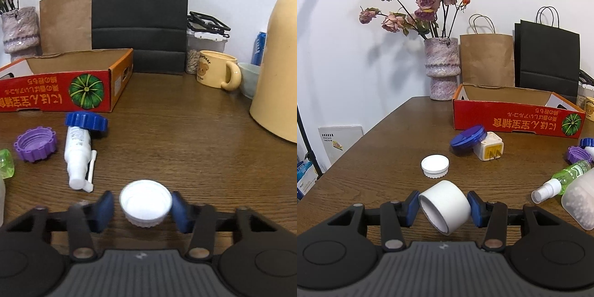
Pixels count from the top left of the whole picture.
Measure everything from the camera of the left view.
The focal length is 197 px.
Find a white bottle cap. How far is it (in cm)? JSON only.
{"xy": [146, 206], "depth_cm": 12.6}
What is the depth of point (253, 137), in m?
0.26
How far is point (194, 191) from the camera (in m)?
0.18
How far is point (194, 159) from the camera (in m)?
0.22
